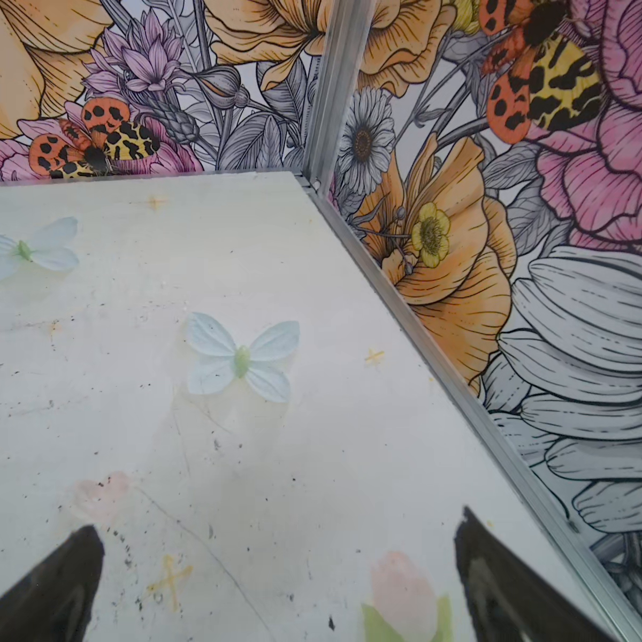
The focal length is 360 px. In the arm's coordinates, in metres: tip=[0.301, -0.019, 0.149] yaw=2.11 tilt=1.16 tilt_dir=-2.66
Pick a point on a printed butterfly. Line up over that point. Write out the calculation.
Printed butterfly: at (544, 92)
Spot straight below the gripper: (241, 601)
Error right in the image ≈ 0.202 m
Error up in the image ≈ 0.286 m
Image right, in the arm's axes = (cos(yaw), sin(yaw)) = (cos(2.11), sin(2.11)) = (-0.513, 0.858)
Image up, in the arm's axes = (-sin(yaw), cos(yaw)) = (-0.858, -0.513)
Move = error right * image right + error up * image up = 0.202 * (-0.513, 0.858) + 0.286 * (-0.858, -0.513) = (-0.349, 0.027) m
New position = tip + move = (0.301, -0.019) + (-0.349, 0.027) = (-0.048, 0.008) m
Distance to move = sqrt((-0.349)^2 + 0.027^2) = 0.350 m
Lined up before the move (within 0.02 m)? 0.350 >= 0.02, so no
